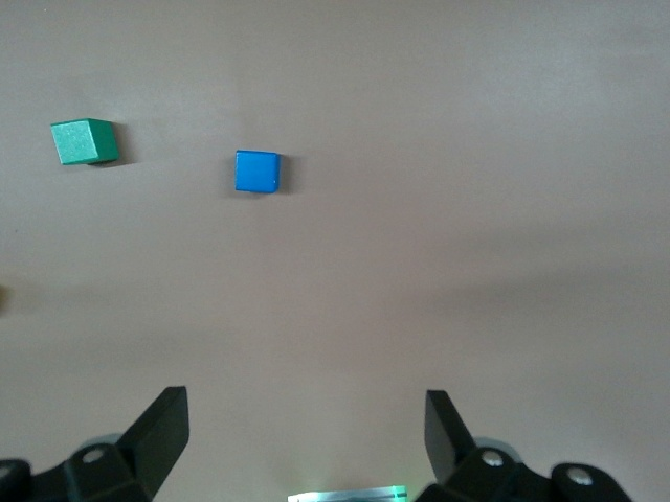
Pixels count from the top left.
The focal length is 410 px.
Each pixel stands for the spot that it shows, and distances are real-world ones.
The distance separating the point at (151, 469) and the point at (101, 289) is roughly 54.1 cm.
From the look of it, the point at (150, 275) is 57.6 cm from the camera.
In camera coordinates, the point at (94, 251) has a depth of 56.9 cm.
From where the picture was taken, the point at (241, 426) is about 62.6 cm away.
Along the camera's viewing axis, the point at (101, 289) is 58.1 cm out.
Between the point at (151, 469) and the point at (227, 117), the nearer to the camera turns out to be the point at (151, 469).
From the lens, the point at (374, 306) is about 58.6 cm away.
